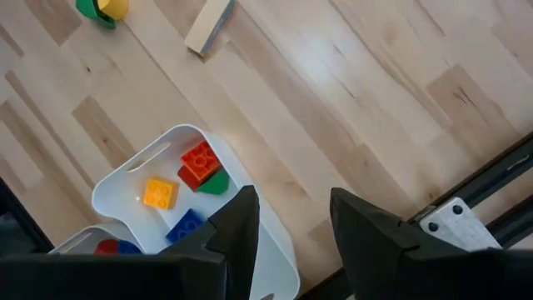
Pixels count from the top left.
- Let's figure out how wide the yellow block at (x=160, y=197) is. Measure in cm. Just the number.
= 3.6
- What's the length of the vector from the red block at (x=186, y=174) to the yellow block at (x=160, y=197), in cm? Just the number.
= 4.4
